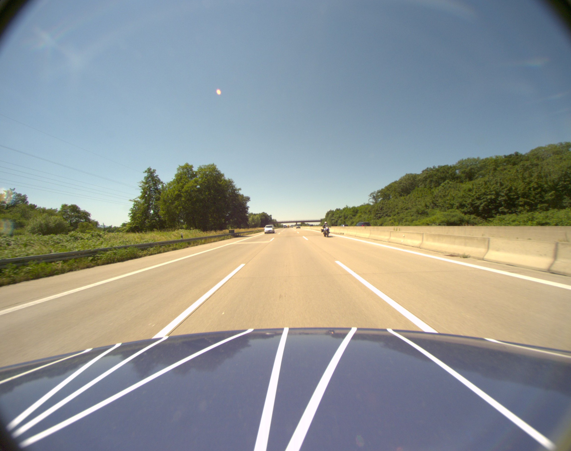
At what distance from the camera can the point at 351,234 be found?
22945 millimetres

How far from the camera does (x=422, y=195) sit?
6684 cm

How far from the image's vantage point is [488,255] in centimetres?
719

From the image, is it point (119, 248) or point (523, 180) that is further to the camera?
point (523, 180)

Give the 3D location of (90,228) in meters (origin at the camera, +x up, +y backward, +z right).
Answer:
(-0.11, -70.16, -68.54)

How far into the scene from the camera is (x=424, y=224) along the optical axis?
145ft

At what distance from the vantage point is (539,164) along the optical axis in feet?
144

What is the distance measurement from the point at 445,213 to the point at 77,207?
120m

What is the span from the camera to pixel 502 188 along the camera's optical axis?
38111mm

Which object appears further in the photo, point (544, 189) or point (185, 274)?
point (544, 189)

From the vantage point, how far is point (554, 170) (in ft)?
118

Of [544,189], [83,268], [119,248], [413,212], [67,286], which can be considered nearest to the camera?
[67,286]

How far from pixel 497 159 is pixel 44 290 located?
116556 millimetres

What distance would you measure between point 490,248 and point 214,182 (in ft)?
119

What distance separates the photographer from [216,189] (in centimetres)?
3533

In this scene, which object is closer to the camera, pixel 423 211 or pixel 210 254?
pixel 210 254

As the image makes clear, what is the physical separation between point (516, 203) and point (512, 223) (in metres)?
17.0

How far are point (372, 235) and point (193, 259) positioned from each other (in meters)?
14.1

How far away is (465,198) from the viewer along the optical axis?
42.6m

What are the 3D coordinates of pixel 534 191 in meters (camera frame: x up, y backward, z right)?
(6.69, -37.43, 46.27)

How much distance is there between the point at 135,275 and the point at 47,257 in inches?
179

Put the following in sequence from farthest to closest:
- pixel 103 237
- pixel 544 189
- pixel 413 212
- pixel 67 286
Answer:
1. pixel 413 212
2. pixel 544 189
3. pixel 103 237
4. pixel 67 286

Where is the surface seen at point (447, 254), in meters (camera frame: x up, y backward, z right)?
(-1.18, -8.85, 7.11)
